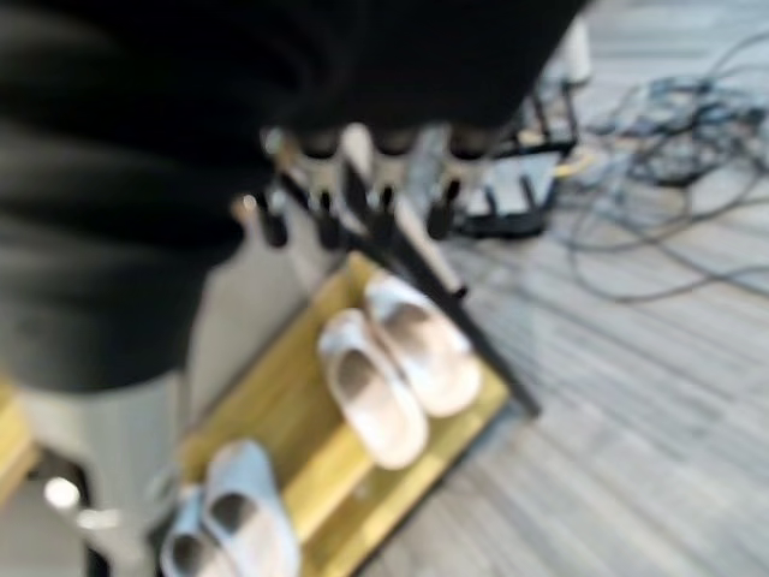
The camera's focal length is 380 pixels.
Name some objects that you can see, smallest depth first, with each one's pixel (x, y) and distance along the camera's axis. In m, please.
- white slipper: [440, 364]; 0.495 m
- white slipper: [365, 385]; 0.539 m
- white slipper: [244, 511]; 0.553 m
- wooden shoe rack: [335, 530]; 0.676 m
- black cable: [663, 136]; 0.999 m

